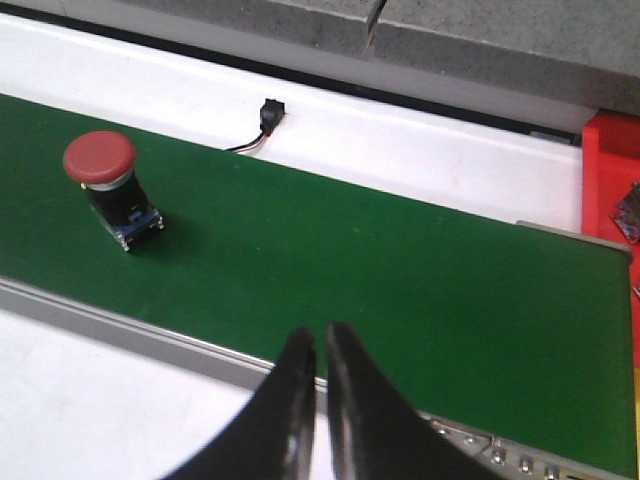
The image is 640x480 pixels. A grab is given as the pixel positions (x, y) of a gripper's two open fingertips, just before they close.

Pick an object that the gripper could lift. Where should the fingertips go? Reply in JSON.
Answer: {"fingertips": [[64, 208], [163, 168]]}

